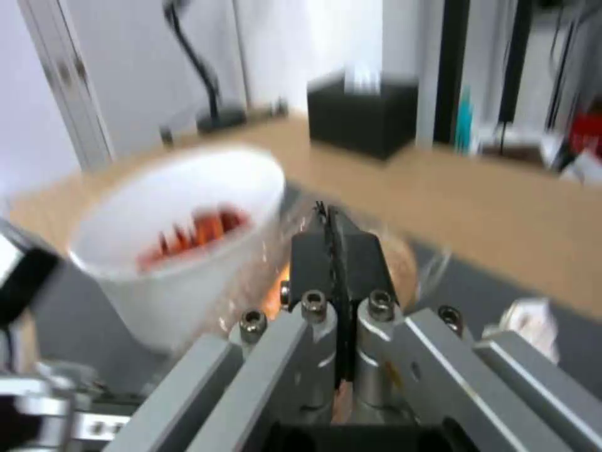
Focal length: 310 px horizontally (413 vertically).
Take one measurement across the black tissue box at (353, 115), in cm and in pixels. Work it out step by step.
Real size ≈ 22.8 cm
Opposite edges: (307, 112), (416, 121)
Size in the image = √((416 - 307)² + (121 - 112)²) = 109 px
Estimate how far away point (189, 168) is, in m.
0.45
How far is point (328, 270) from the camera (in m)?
0.11
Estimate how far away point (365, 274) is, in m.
0.10
